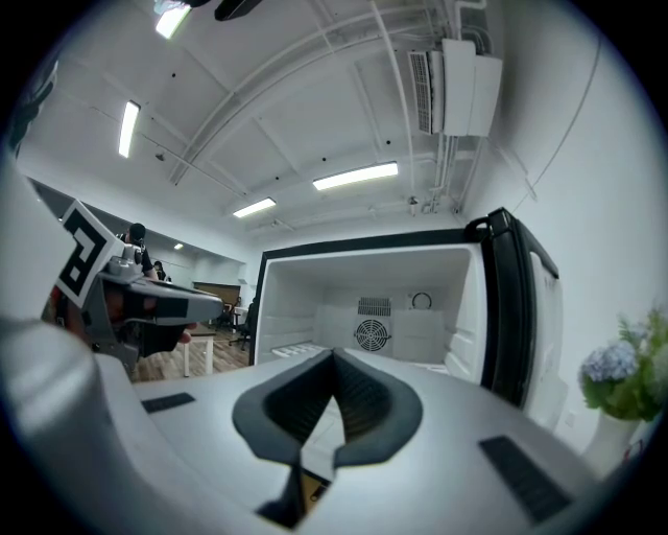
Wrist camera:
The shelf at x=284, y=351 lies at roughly 0.32 m from the camera.
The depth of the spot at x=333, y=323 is 0.44 m.
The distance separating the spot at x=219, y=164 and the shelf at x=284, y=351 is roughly 3.53 m.
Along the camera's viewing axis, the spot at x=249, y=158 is 2.23 m out.
